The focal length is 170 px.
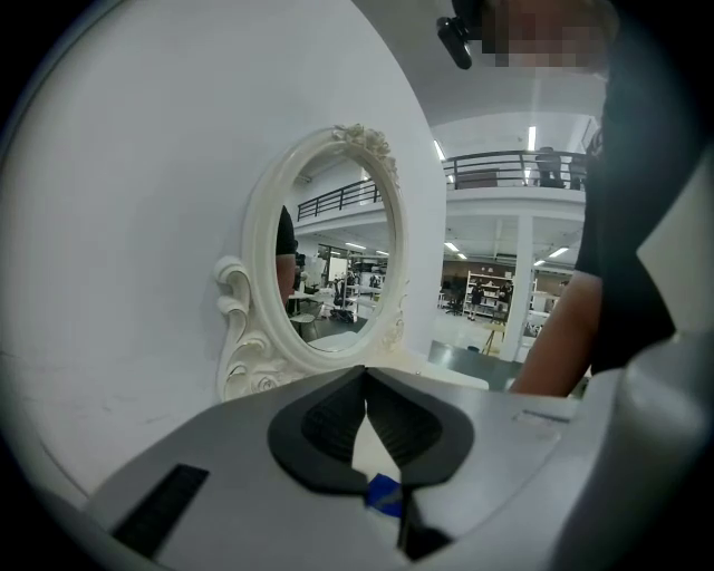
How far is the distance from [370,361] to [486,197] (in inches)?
129.46

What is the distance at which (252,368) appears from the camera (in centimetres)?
26.8

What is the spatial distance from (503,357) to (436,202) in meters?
2.890

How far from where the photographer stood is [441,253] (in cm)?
117.0

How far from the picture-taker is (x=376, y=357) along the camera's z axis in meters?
0.606

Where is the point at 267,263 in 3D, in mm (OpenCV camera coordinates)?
(-159, -35, 266)

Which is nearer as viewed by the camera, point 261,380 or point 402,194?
point 261,380

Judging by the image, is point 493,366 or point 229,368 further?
point 493,366

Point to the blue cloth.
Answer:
(384,493)

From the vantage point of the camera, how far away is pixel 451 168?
287.6cm

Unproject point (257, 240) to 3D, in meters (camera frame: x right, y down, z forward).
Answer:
(-0.170, -0.072, 0.248)

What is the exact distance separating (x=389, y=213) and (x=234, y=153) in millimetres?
510

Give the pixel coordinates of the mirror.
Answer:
[334, 291]

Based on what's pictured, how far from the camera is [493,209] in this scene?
92.32 inches

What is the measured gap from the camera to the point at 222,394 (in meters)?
0.223

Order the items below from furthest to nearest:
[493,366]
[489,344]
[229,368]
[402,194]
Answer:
1. [489,344]
2. [493,366]
3. [402,194]
4. [229,368]

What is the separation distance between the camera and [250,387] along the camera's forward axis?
0.257 m

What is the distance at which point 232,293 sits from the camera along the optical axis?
241 mm

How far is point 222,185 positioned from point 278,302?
0.768ft
